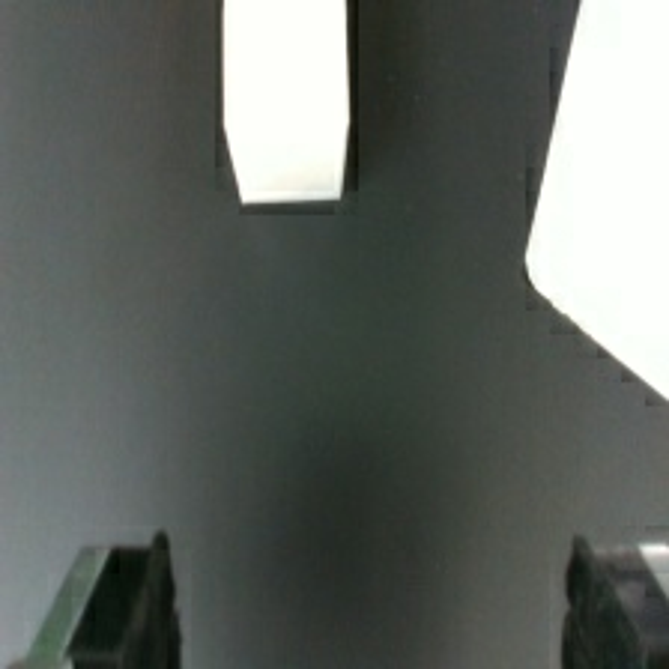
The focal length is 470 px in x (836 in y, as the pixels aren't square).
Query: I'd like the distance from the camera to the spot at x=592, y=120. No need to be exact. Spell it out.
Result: fifteen centimetres
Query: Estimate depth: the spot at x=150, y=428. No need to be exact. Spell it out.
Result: thirteen centimetres
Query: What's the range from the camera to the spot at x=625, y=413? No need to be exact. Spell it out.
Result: fourteen centimetres
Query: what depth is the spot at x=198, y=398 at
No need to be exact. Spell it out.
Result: fourteen centimetres
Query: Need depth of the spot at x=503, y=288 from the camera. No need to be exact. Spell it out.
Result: fourteen centimetres
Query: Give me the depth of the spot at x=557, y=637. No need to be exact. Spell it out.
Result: thirteen centimetres
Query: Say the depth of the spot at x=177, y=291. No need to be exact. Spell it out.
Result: fourteen centimetres
